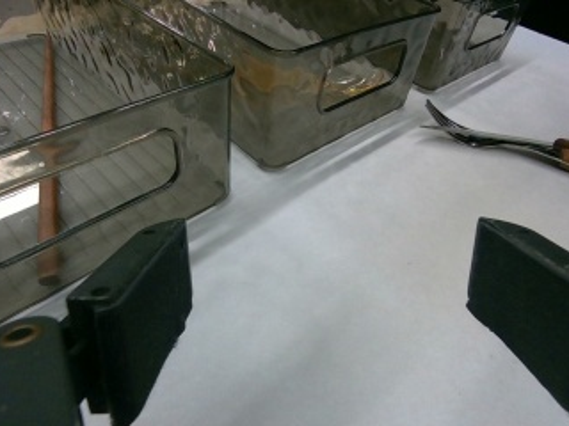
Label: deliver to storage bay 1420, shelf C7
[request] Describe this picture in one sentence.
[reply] A gripper's dark jaws are open over a white surface, with a row of see-through smoky plastic bins behind and metal cutlery off to the right.
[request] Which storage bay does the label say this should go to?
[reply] It should go to storage bay 1420.
[request] From where the camera stands, is the spot at pixel 89,139 or the fork near 473,137 closer?
[reply] the spot at pixel 89,139
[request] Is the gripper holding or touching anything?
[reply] No, there is nothing between its jaws.
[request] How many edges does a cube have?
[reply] Twelve edges
